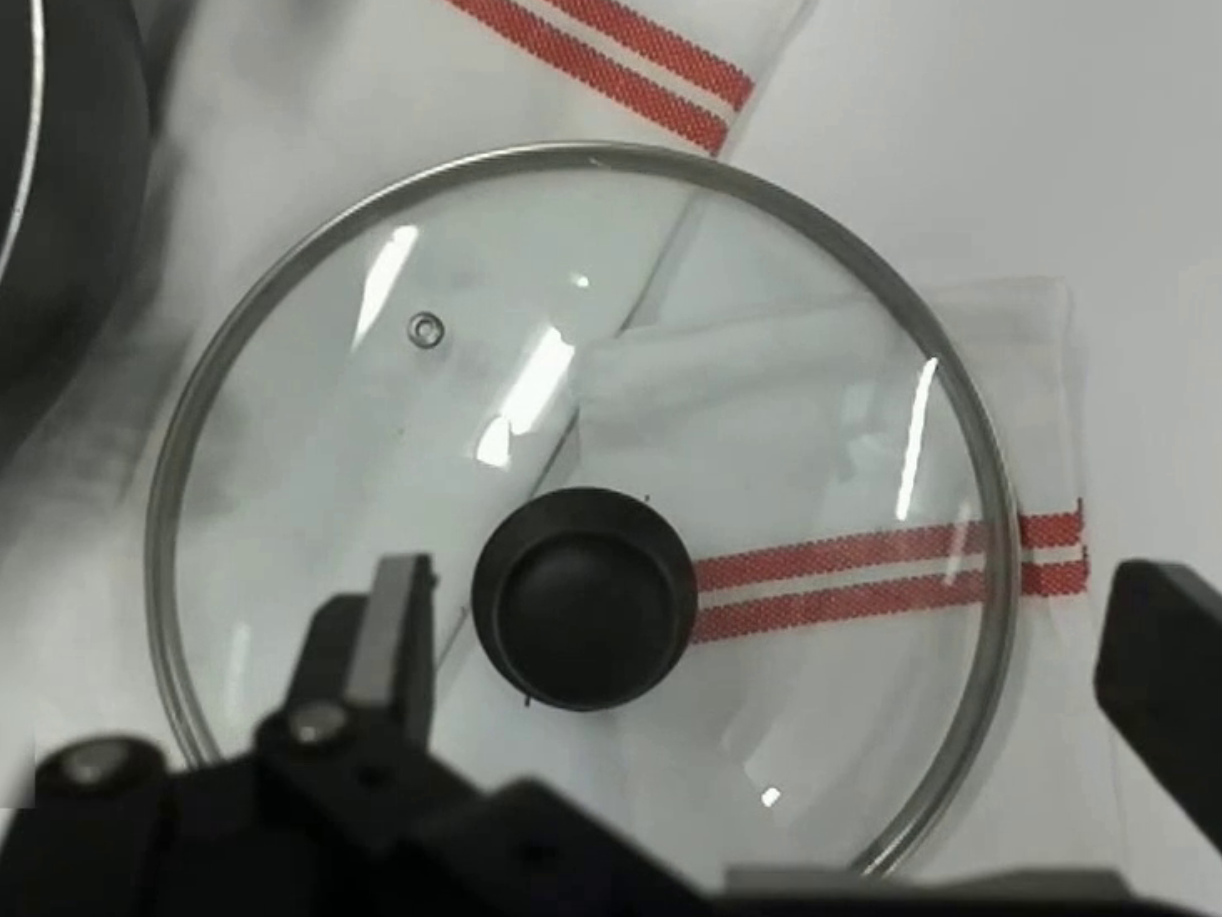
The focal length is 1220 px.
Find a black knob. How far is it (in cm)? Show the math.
Position in the image: (586, 570)
Edge pixels: (471, 598), (695, 598)
Size in the image = 695 - 471 = 224 px
Actual size ≈ 5.6 cm
Distance = focal length × actual size / size in the image = 1220 × 5.6 / 224 = 30.5 cm
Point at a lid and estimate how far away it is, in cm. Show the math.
Position in the image: (586, 378)
Edge pixels: (182, 397), (1018, 593)
Size in the image = √((1018 - 182)² + (593 - 397)²) = 859 px
Actual size ≈ 25.4 cm
Distance = focal length × actual size / size in the image = 1220 × 25.4 / 859 = 36.1 cm
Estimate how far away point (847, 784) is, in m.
0.370
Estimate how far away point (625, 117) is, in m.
0.356
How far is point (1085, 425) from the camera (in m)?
0.366
